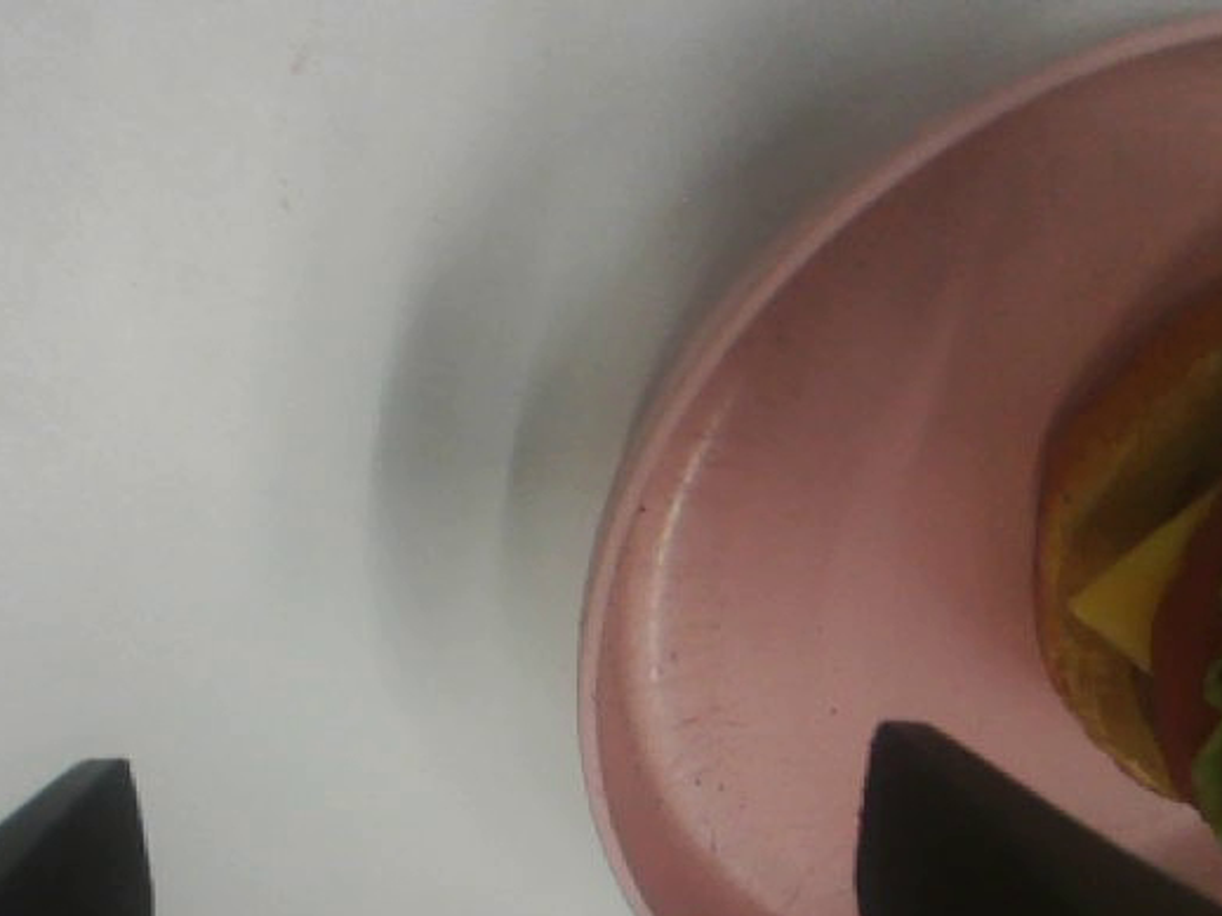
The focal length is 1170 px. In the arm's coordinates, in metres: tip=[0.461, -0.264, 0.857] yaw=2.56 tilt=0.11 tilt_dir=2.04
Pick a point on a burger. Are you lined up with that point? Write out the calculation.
Burger: pixel (1145, 589)
Where the gripper would land: (412, 474)
Gap right in the image ≈ 0.121 m
Gap up in the image ≈ -0.011 m
Image right, in the arm's axes = (cos(yaw), sin(yaw)) = (cos(2.56), sin(2.56)) = (-0.836, 0.549)
Image up, in the arm's axes = (-sin(yaw), cos(yaw)) = (-0.549, -0.836)
Move = gap right × image right + gap up × image up = 0.121 × (-0.836, 0.549) + (-0.011) × (-0.549, -0.836) = (-0.095, 0.076) m
New position = tip + move = (0.461, -0.264) + (-0.095, 0.076) = (0.366, -0.188) m
Length of the move = √((-0.095)² + 0.076²) = 0.122 m
Lined up (within 0.02 m)? 0.122 ≥ 0.02, so no
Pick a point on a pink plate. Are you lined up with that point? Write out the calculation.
Pink plate: pixel (785, 660)
Where the gripper would land: (412, 474)
Gap right in the image ≈ 0.072 m
Gap up in the image ≈ -0.038 m
Image right, in the arm's axes = (cos(yaw), sin(yaw)) = (cos(2.56), sin(2.56)) = (-0.836, 0.549)
Image up, in the arm's axes = (-sin(yaw), cos(yaw)) = (-0.549, -0.836)
Move = gap right × image right + gap up × image up = 0.072 × (-0.836, 0.549) + (-0.038) × (-0.549, -0.836) = (-0.039, 0.071) m
New position = tip + move = (0.461, -0.264) + (-0.039, 0.071) = (0.422, -0.193) m
Length of the move = √((-0.039)² + 0.071²) = 0.081 m
Lined up (within 0.02 m)? 0.081 ≥ 0.02, so no
